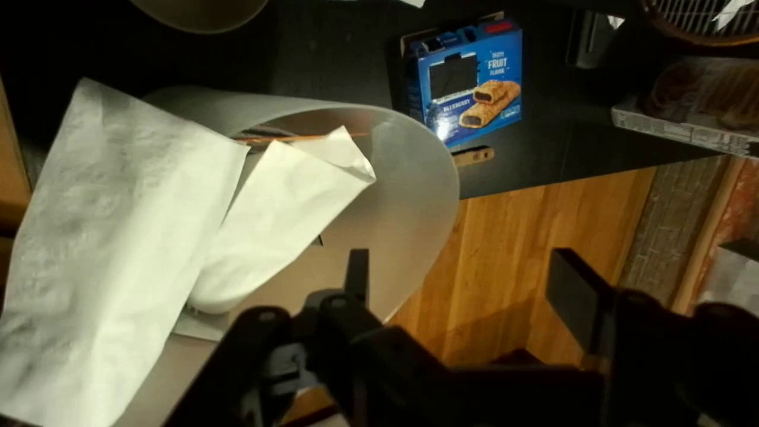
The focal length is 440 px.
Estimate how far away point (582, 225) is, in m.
2.639
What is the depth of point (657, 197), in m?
2.955
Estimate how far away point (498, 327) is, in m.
2.574
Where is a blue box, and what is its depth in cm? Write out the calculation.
Location: (462, 63)
Opposite edges: (454, 31), (480, 134)
Size in pixels = sqrt((480 - 454)**2 + (134 - 31)**2) = 106 px
Actual size ~ 16.6 cm
Distance from the camera = focal length * actual size / size in pixels = 440 * 16.6 / 106 = 68.9 cm
